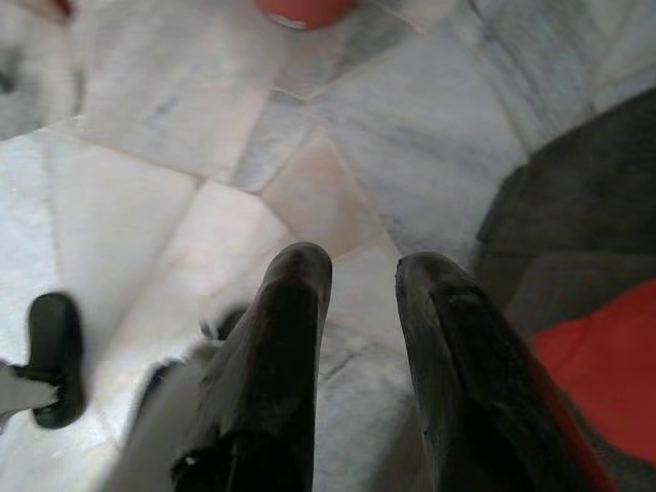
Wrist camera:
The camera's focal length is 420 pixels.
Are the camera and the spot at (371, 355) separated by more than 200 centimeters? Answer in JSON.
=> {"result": false}
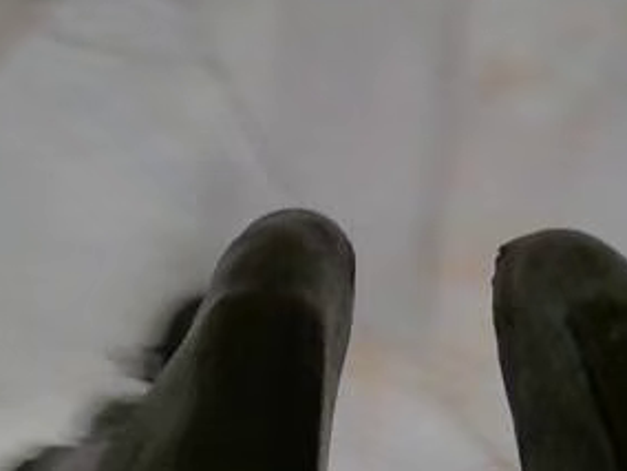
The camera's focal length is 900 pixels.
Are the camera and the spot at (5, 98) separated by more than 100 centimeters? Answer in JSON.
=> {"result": false}
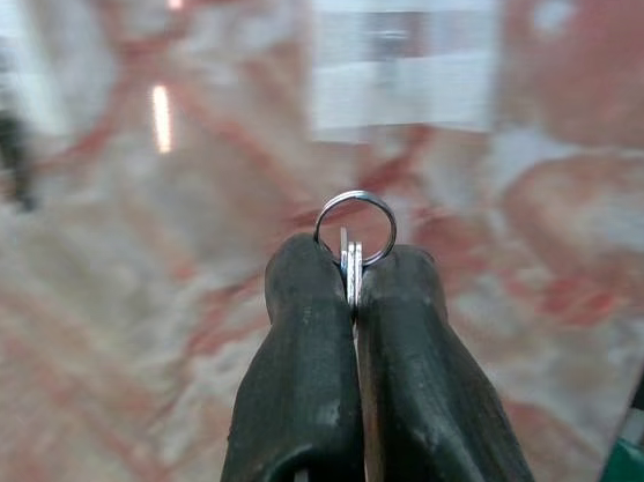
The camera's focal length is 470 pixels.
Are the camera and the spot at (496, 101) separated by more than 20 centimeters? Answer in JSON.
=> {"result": true}
